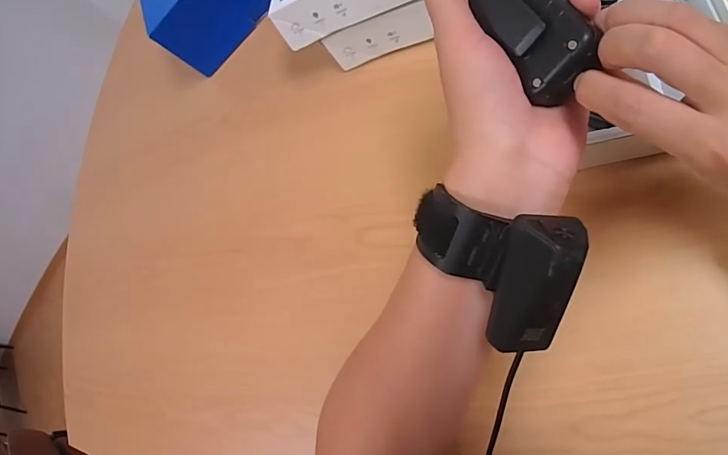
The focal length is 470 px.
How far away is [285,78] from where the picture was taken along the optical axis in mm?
540

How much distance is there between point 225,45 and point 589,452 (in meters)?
0.628

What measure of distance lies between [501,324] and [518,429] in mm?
161

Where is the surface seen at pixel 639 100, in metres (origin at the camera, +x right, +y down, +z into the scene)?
(0.110, -0.054, 0.164)

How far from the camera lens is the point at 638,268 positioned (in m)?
0.294

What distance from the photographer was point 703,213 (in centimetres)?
27.6

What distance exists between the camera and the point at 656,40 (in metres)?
0.148

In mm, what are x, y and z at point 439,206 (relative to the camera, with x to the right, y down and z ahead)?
(37, -10, 228)

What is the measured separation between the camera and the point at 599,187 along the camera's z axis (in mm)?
328

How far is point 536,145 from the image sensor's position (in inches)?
8.33

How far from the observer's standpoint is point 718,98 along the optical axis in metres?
0.145

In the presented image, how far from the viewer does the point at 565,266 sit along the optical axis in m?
0.179

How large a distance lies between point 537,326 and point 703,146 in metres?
0.111

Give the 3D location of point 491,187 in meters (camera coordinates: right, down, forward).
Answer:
(0.060, -0.019, 0.217)

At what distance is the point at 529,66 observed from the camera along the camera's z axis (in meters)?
0.213
